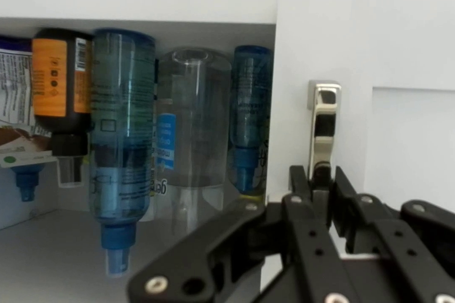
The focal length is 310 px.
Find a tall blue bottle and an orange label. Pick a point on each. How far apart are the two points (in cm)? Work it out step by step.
Tall blue bottle: pixel (121, 93), depth ≈ 24.1 cm
Orange label: pixel (61, 80), depth ≈ 23.3 cm
Difference across the image ≈ 4.3 cm
Depth difference = 24.1 - 23.3 = 0.8 cm
Distance = √(difference across the image² + depth difference²) = √(4.3² + 0.8²) = 4.4 cm
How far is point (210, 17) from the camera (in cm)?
20.9
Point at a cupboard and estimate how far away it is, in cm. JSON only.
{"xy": [40, 253], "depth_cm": 37.0}
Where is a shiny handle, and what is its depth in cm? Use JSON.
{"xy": [324, 120], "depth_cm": 15.5}
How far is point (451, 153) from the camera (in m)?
0.179
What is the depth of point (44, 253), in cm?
37.0
